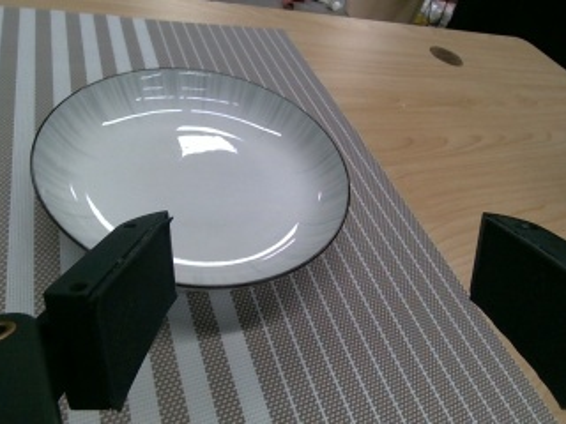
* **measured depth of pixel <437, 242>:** 0.274 metres.
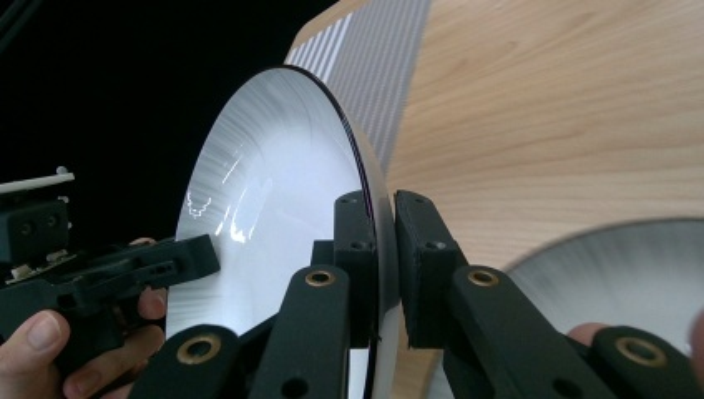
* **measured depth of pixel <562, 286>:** 0.150 metres.
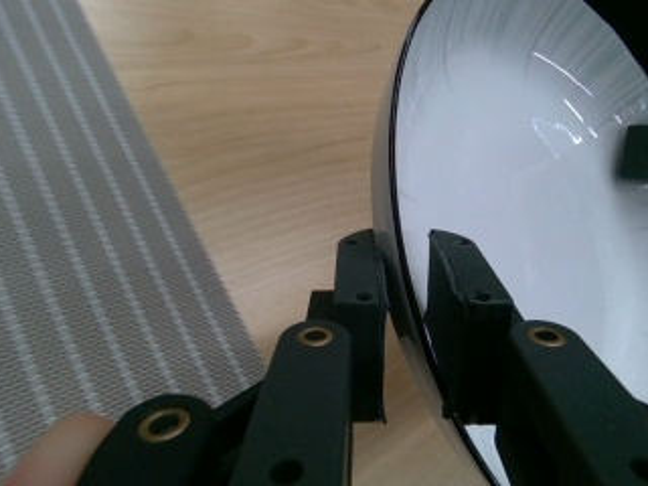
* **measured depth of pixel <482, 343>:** 0.073 metres.
